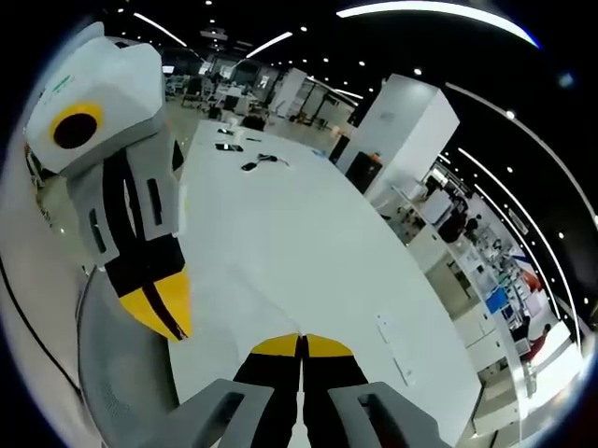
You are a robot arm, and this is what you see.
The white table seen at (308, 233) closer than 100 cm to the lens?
yes
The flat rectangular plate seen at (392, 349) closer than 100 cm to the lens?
yes
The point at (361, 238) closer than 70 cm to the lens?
no
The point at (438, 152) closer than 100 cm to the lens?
no
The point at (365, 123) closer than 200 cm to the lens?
no
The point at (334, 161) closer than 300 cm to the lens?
no
